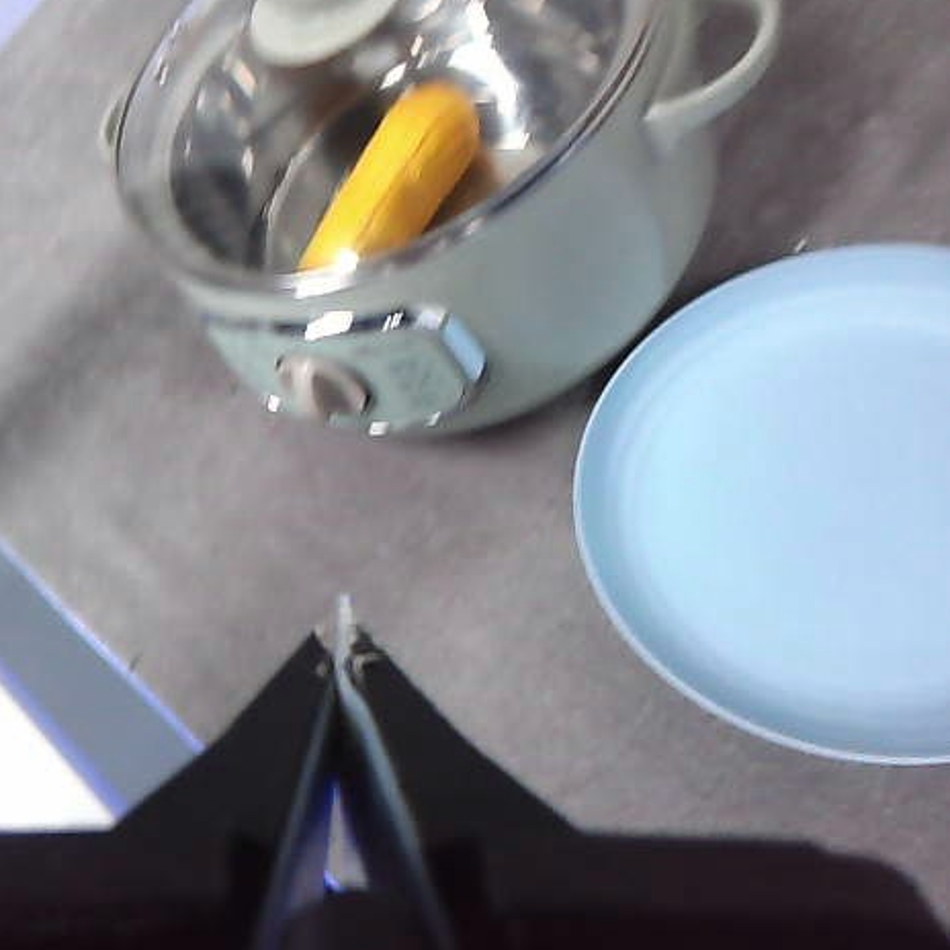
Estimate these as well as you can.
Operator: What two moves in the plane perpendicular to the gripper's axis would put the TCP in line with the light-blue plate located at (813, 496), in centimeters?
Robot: 18.2 cm right, then 6.4 cm down
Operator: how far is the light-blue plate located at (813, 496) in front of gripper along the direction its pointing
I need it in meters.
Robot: 0.211 m
